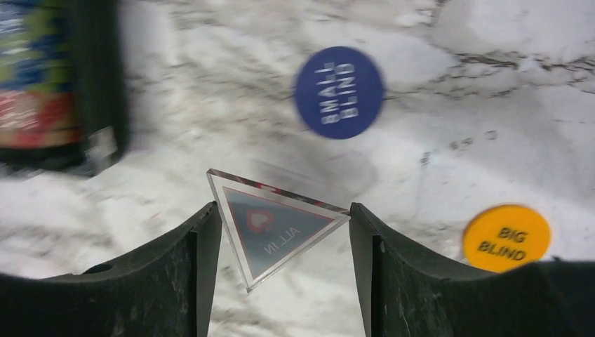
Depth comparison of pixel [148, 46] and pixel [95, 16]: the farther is pixel [148, 46].
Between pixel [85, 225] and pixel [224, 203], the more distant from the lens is pixel [85, 225].
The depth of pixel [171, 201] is 19.6 centimetres.
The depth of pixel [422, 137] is 16.6 centimetres.
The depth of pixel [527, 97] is 15.3 centimetres.
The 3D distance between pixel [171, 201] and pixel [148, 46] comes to 9.3 centimetres.
